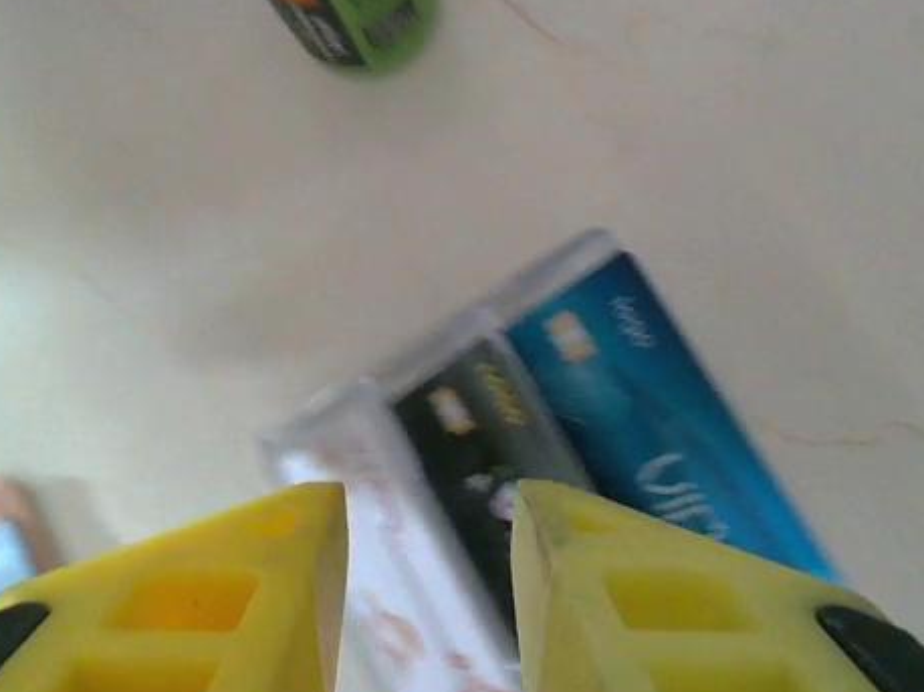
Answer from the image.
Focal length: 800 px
end effector lateral offset to the blue credit card (cm; count right as positive) = 4.9
the blue credit card ahead of fingertips along the gripper's pointing direction (cm) = 6.4
